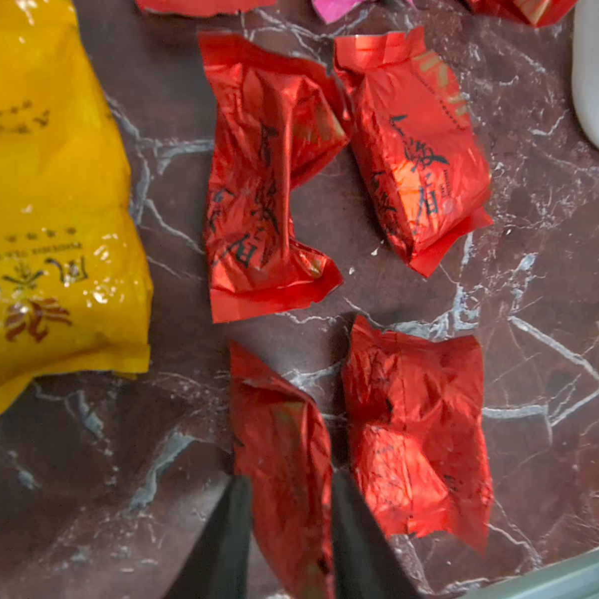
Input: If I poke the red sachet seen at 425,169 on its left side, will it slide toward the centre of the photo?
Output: no
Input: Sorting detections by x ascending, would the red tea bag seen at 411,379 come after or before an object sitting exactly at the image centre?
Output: after
